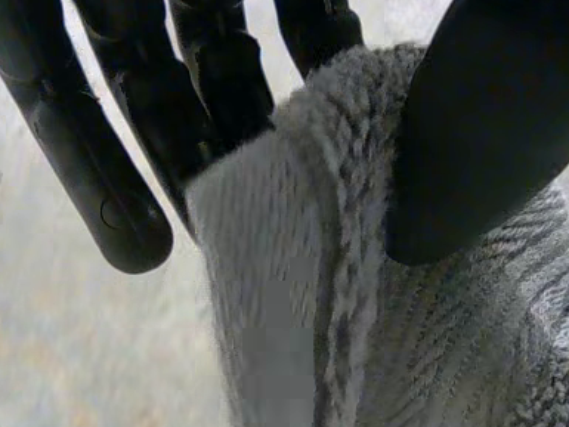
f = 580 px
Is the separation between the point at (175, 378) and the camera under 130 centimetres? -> Yes.
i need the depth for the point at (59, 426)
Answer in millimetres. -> Approx. 603 millimetres.
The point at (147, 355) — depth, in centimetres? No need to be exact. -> Approx. 64 centimetres.
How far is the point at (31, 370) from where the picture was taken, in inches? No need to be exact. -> Approx. 24 inches.
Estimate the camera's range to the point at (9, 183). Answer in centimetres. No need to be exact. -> Approx. 68 centimetres.
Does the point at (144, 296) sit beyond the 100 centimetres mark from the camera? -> No.
